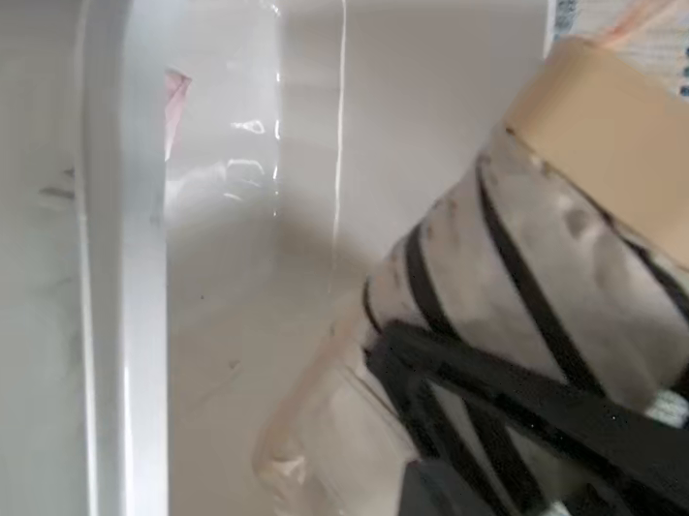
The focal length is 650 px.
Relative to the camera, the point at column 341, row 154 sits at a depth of 16 inches.
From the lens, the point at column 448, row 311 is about 8 inches away.
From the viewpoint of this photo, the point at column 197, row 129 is 13 inches away.
